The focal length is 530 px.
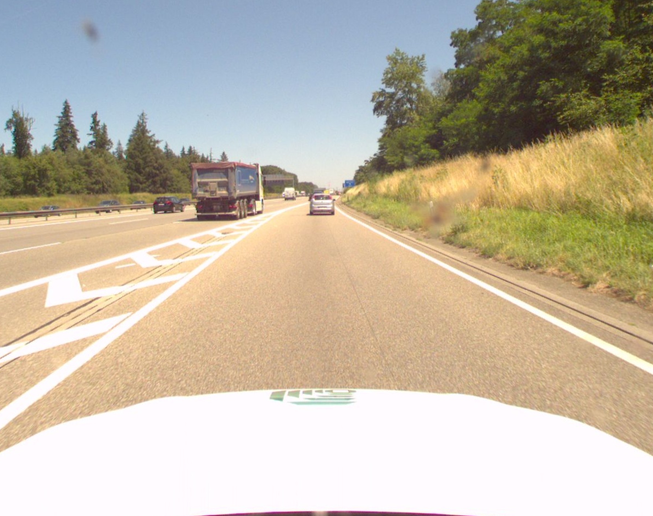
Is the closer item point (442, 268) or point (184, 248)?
point (442, 268)

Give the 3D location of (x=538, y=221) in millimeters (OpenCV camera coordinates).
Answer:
(4977, -914, 12774)

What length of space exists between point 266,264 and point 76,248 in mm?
6848

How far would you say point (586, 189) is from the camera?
1242 cm

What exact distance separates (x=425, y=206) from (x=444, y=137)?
26.5 m

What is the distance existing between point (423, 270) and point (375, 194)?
32.8 m

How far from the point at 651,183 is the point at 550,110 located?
788 inches

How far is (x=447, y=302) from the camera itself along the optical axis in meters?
7.21

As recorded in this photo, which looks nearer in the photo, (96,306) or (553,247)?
(96,306)

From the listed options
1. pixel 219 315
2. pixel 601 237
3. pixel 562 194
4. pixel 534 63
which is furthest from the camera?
pixel 534 63

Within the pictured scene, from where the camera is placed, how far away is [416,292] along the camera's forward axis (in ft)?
26.1

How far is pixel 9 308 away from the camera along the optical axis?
711cm

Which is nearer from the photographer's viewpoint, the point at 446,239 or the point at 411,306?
the point at 411,306

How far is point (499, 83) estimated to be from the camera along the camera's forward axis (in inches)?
1132

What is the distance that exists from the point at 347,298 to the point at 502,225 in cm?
762

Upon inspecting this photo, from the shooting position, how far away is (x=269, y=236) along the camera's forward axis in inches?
686

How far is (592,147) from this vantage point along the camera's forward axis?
46.3 ft

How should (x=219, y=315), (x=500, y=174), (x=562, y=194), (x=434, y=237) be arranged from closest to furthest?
1. (x=219, y=315)
2. (x=562, y=194)
3. (x=434, y=237)
4. (x=500, y=174)

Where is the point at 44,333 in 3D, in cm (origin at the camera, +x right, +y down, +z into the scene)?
(-308, 80, 583)

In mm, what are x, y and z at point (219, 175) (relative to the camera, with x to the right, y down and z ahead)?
(-5855, -4502, 28458)

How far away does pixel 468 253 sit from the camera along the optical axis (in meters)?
12.2

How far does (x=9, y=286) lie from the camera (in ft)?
28.8

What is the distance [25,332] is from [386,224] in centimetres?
1748
